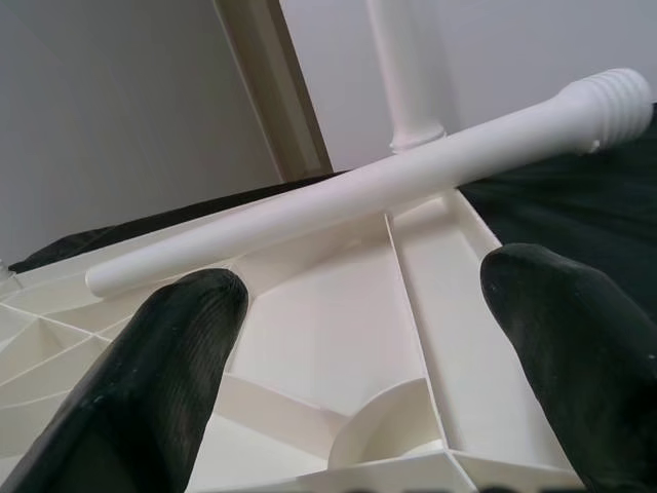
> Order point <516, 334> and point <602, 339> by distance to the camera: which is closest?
point <602, 339>
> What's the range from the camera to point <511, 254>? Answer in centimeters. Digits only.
9.0
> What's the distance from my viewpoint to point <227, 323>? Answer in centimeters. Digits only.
8.9
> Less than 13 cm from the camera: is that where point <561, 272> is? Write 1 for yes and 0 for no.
1
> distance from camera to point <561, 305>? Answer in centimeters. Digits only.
7.0
